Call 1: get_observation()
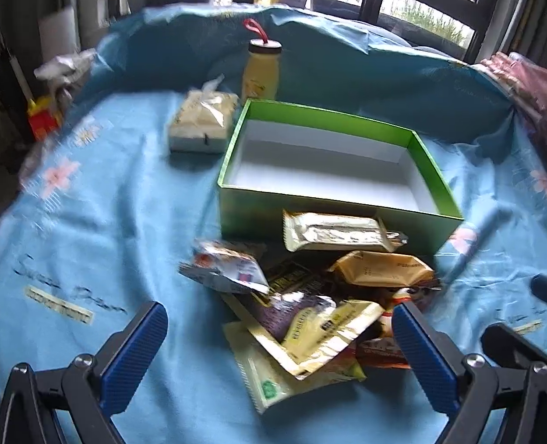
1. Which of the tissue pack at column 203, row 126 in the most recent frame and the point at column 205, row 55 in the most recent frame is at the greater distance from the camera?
the point at column 205, row 55 in the most recent frame
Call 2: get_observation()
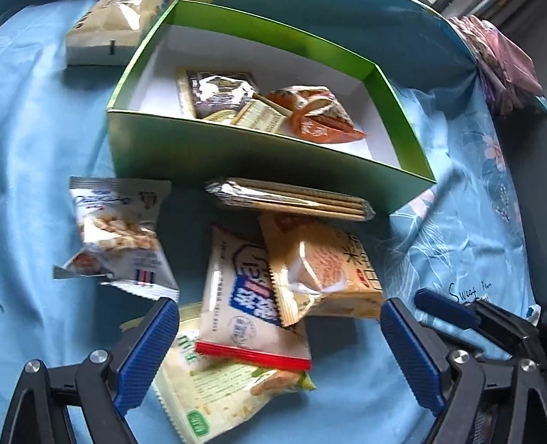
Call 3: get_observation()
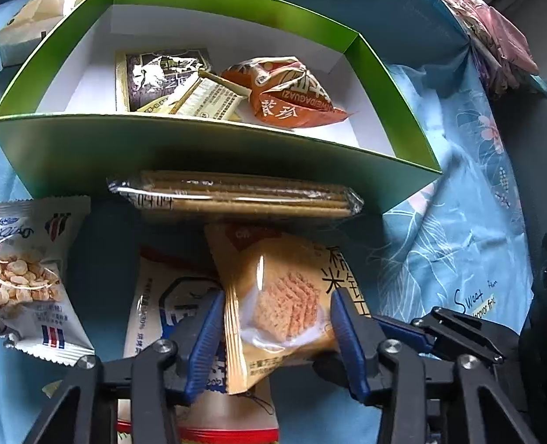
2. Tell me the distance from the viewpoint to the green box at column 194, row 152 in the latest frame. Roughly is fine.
0.11 meters
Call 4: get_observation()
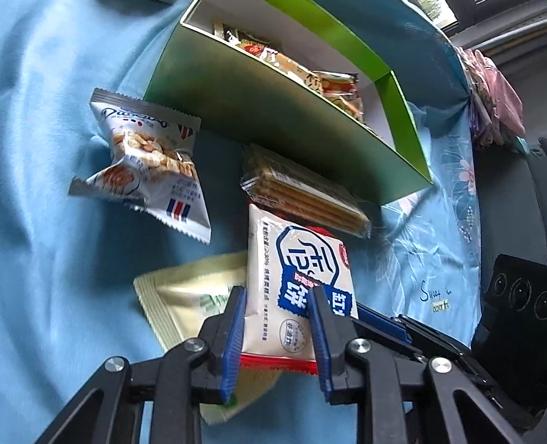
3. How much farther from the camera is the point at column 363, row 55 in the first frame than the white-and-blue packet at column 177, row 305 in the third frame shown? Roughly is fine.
0.39 meters
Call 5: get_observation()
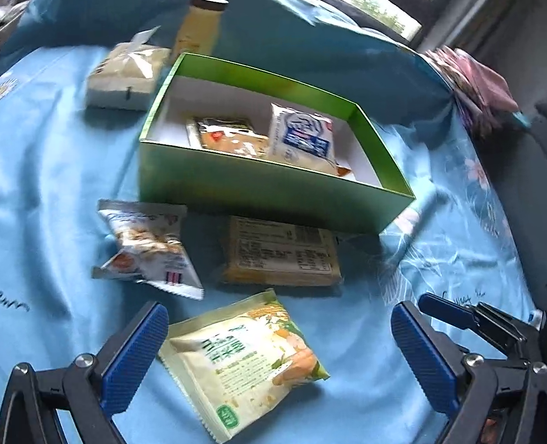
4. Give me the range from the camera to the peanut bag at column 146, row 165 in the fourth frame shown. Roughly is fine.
0.10 meters
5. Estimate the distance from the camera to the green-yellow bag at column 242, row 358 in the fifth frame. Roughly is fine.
0.15 meters
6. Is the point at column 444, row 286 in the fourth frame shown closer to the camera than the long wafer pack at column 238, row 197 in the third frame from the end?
no
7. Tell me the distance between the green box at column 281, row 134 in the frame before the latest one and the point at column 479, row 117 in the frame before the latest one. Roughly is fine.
0.80 meters
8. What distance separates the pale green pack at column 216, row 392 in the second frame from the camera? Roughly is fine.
0.12 meters
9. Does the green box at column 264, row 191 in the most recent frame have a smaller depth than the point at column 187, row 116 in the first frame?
yes
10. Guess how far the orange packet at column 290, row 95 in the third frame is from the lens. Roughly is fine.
0.16 meters
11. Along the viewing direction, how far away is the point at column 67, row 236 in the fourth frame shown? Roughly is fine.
0.10 meters
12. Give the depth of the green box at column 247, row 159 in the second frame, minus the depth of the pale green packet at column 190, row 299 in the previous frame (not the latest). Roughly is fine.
0.05 meters
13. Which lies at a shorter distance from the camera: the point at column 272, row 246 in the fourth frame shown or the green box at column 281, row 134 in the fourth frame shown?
the point at column 272, row 246 in the fourth frame shown
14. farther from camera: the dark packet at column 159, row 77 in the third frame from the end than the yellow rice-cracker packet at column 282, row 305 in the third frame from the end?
yes
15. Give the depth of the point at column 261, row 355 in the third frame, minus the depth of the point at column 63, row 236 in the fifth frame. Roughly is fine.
-0.06 meters
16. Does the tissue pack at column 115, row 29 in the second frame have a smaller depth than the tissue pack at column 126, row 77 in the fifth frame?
yes
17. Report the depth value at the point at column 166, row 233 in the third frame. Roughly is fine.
0.14 meters
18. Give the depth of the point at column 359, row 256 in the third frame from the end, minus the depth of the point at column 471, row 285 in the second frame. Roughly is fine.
-0.10 meters
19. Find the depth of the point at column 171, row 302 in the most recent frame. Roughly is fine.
0.17 meters
